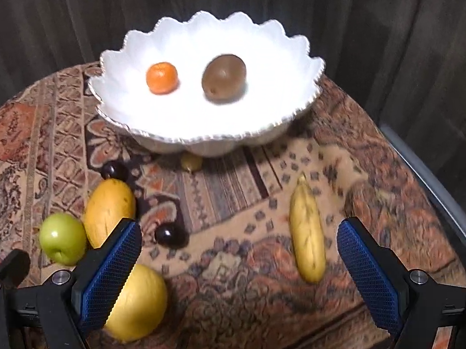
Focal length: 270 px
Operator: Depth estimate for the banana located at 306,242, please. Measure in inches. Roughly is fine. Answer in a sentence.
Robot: The banana located at 306,242 is at a depth of 8 inches.
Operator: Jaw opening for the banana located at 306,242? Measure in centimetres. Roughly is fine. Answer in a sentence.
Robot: A grasp on the banana located at 306,242 requires a jaw opening of about 3 centimetres.
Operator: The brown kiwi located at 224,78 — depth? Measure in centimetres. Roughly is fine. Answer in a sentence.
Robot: The brown kiwi located at 224,78 sits 32 centimetres from the camera.
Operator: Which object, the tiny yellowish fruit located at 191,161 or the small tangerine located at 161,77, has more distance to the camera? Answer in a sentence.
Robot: Measured from the camera, the farther of the tiny yellowish fruit located at 191,161 and the small tangerine located at 161,77 is the small tangerine.
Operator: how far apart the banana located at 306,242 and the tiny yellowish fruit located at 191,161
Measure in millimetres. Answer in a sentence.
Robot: The banana located at 306,242 and the tiny yellowish fruit located at 191,161 are 139 millimetres apart.
